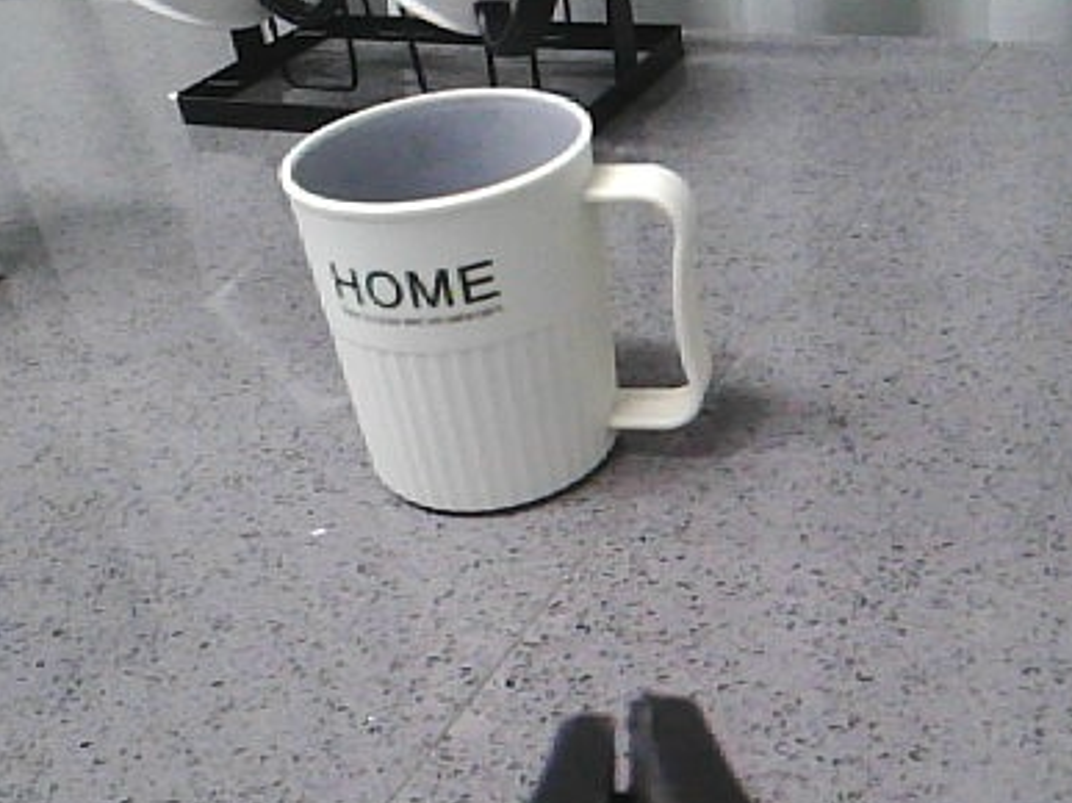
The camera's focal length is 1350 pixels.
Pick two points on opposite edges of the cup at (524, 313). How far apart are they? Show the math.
Physical size ≈ 11.5 cm
Endpoints: (453, 90), (578, 480)
Size in the image = √((578 - 453)² + (480 - 90)²) = 410 px
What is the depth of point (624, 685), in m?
0.314
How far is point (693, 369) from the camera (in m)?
0.385
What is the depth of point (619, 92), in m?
0.619
